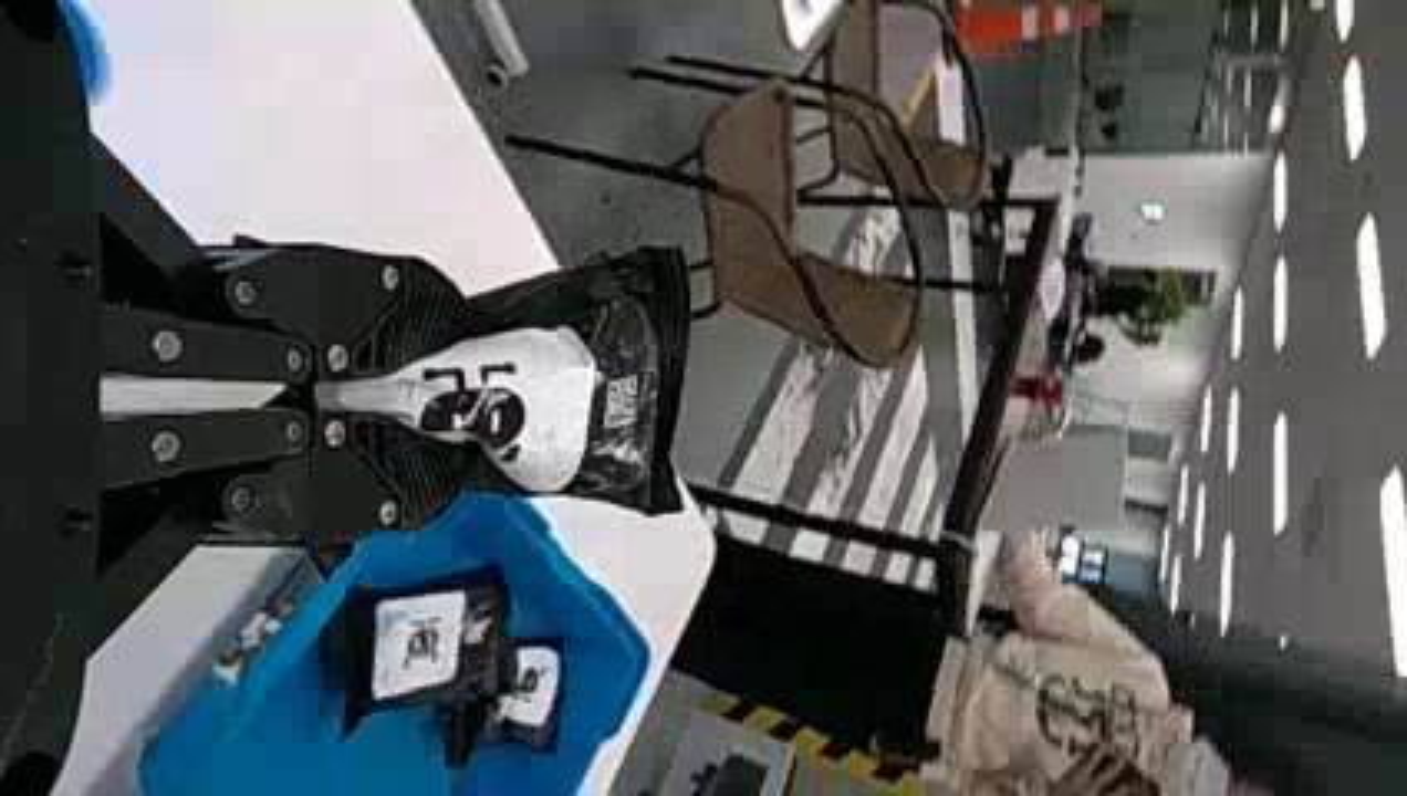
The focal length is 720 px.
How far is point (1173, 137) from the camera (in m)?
8.21
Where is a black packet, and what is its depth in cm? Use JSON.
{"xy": [416, 648], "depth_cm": 45.1}
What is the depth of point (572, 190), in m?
1.69
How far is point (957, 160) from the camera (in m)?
2.09
